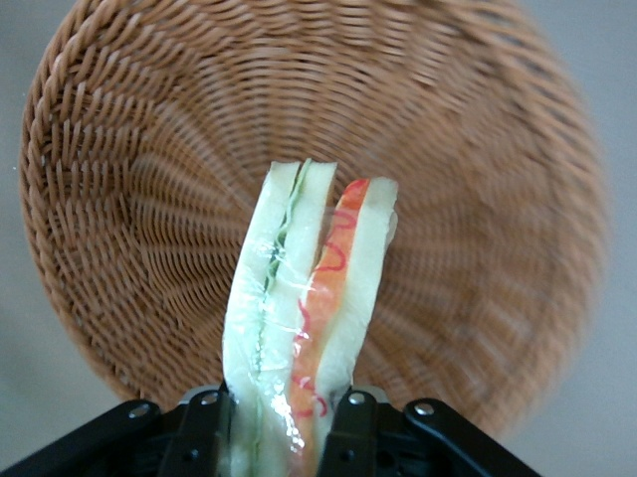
1. Who is nearer to the camera, the sandwich at [305, 319] or point [538, 346]?
Looks like the sandwich at [305, 319].
2. Who is nearer to the camera, point [383, 270] or point [31, 273]?
Looks like point [383, 270].
3. Who is nearer to the camera, point [190, 309] or point [598, 295]?
Looks like point [598, 295].
4. Who is nearer to the camera, point [487, 310] or point [156, 335]?
Looks like point [487, 310].
5. What is the distance between the sandwich at [305, 319] and point [598, 295], measured point to point? A rough figure will do.
Close to 187 millimeters.
